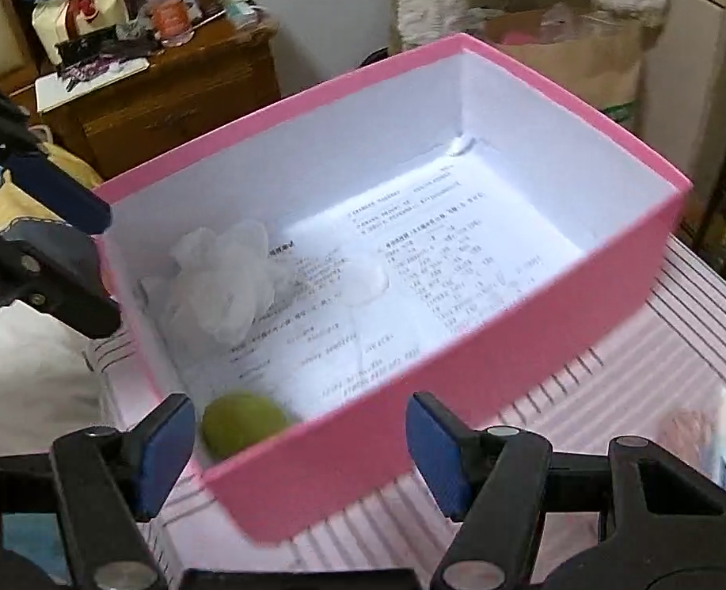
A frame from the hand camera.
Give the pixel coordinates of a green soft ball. x=244, y=423
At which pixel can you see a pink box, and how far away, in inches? x=465, y=352, 10 in
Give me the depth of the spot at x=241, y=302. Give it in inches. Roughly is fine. 14
